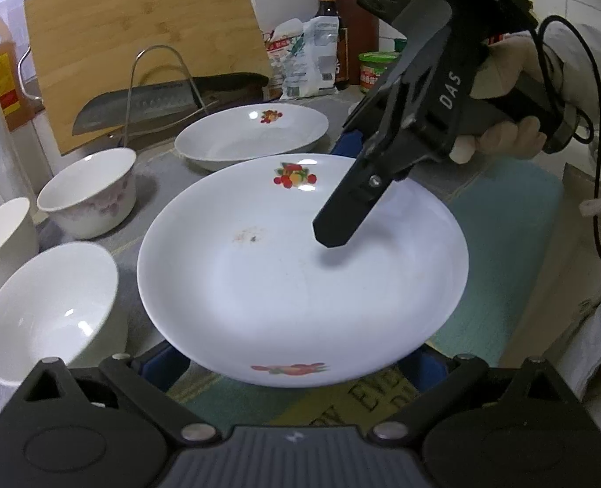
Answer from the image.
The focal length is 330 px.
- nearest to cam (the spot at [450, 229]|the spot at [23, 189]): spot at [450, 229]
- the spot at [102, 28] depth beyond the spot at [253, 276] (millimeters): 127
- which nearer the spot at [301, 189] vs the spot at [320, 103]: spot at [301, 189]
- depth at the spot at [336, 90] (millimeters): 558
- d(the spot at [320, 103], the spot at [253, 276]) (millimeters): 429
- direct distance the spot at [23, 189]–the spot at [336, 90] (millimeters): 534
